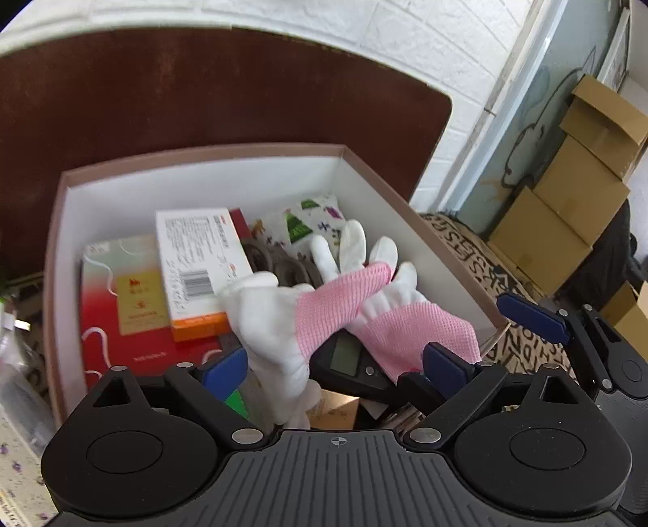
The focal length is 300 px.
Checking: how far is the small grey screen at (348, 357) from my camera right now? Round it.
21 centimeters.
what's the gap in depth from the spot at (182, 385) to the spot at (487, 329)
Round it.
16 centimeters.
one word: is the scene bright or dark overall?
Bright
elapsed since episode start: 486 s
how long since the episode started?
486 s
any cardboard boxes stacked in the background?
Yes, on the right side.
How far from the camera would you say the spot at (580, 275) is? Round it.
154 centimeters.
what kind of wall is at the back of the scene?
It's a white-painted brick or block wall.
